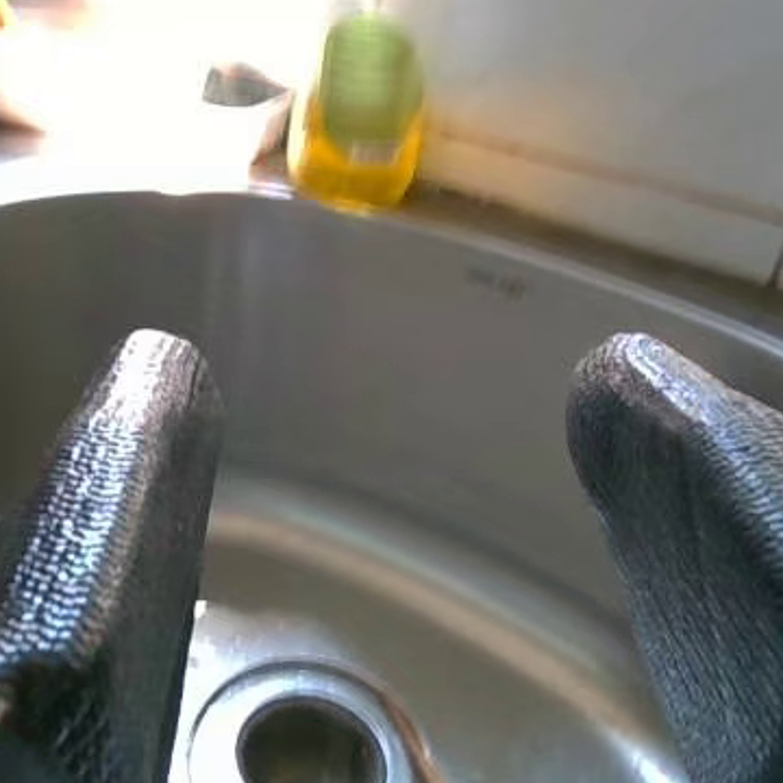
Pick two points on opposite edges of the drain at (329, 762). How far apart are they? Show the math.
Physical span ≈ 6.6 cm
Edge pixels: (240, 762), (383, 762)
Apparent span = 383 - 240 = 143 px
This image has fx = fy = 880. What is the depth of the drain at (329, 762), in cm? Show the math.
Distance from the camera = focal length · physical span / apparent span = 880 · 6.6 / 143 = 40.6 cm
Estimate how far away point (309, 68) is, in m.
0.448
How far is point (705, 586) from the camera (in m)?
0.072
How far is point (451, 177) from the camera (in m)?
0.496
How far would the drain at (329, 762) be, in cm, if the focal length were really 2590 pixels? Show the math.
Distance from the camera = focal length · physical span / apparent span = 2590 · 6.6 / 143 = 119.5 cm
